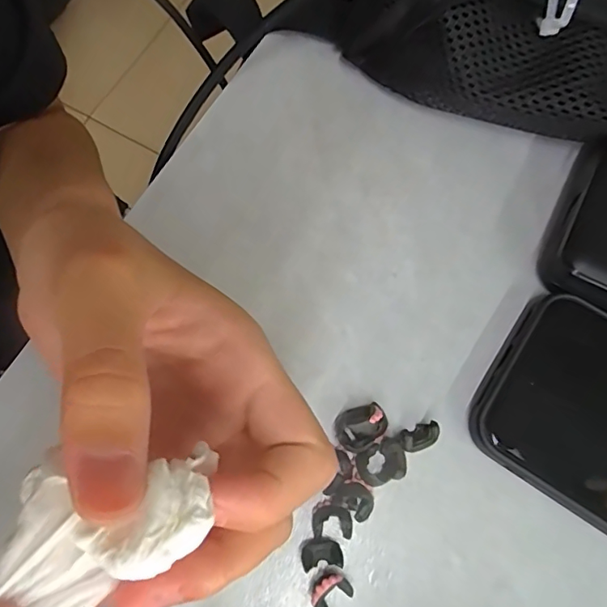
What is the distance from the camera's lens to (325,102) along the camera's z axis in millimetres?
249

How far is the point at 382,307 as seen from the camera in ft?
0.723

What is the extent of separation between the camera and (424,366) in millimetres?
214

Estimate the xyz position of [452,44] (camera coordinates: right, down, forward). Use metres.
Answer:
(0.063, -0.111, 0.214)

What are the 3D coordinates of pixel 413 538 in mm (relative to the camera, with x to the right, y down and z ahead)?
(43, 93, 195)

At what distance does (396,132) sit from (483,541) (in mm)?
187

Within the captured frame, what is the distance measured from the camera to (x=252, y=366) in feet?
0.434

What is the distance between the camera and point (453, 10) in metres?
0.207

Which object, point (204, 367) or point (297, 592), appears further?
point (297, 592)

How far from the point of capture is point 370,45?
0.763 ft

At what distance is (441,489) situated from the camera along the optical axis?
201mm

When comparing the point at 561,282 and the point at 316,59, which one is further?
the point at 316,59

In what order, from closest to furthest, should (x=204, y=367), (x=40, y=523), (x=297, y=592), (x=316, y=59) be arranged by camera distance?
(x=40, y=523)
(x=204, y=367)
(x=297, y=592)
(x=316, y=59)

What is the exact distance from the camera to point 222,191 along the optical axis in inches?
9.09

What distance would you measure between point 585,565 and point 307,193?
7.57 inches

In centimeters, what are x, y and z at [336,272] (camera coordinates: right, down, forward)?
(1.5, -1.4, 22.3)

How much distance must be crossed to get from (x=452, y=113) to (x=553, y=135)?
47 millimetres

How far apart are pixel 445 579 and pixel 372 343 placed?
0.315 feet

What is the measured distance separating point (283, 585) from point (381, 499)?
0.166ft

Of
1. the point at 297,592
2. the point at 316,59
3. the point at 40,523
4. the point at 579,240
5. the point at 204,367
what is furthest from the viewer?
the point at 316,59

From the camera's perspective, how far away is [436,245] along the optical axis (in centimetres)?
23.1

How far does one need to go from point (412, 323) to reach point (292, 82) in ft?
0.453
